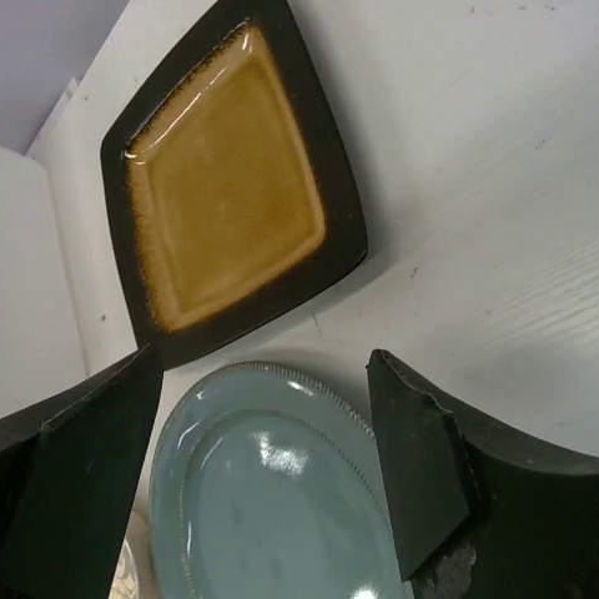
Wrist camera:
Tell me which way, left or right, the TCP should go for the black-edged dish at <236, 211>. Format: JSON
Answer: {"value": "left"}
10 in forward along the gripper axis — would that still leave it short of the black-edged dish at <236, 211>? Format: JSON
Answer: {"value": false}
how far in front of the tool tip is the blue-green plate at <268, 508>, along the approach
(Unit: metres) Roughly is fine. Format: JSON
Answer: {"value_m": 0.01}
